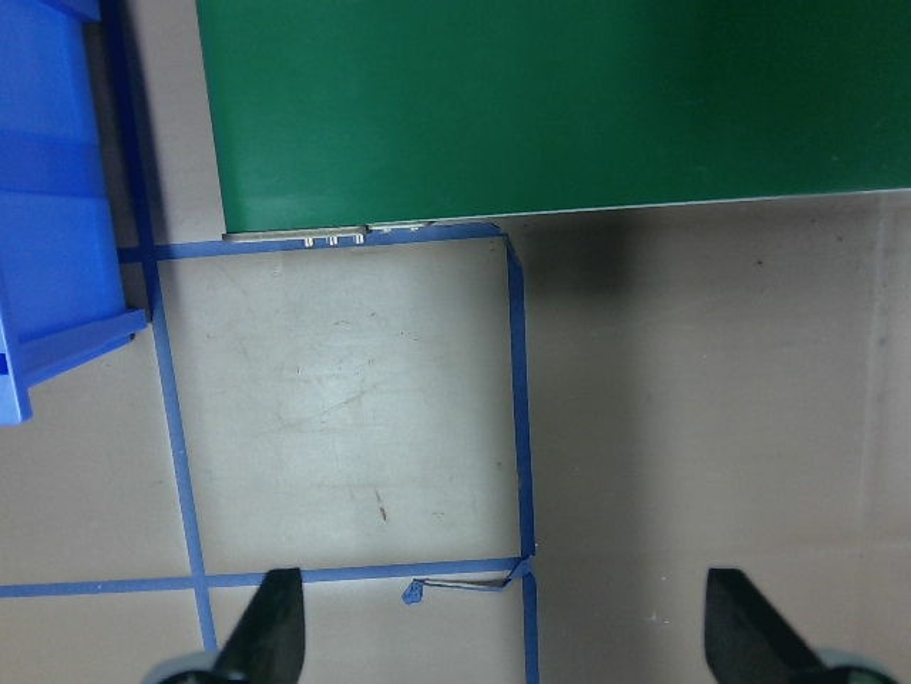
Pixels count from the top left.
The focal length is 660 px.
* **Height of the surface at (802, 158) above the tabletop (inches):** 2.8
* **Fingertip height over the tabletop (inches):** 11.6
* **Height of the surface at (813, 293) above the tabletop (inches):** 0.0
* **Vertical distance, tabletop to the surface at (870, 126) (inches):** 2.8
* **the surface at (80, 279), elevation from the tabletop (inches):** 2.0
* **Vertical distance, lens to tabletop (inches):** 17.3
